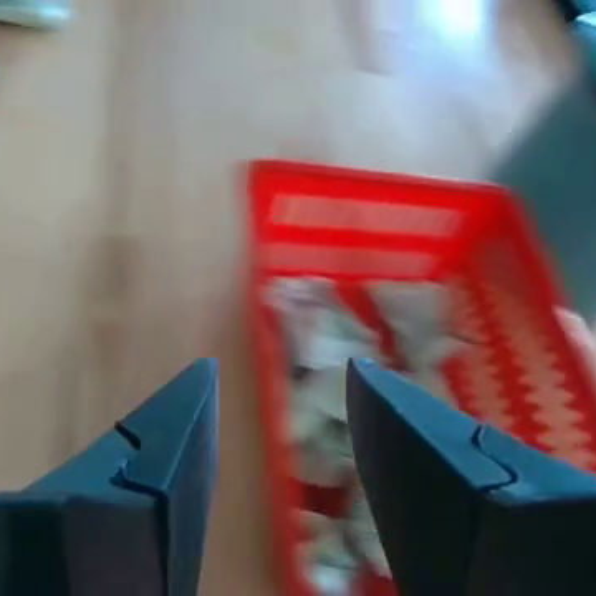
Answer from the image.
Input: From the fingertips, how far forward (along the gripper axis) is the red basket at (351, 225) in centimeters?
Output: 11.5
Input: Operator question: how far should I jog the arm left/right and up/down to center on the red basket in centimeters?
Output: right: 3.2; up: 0.6
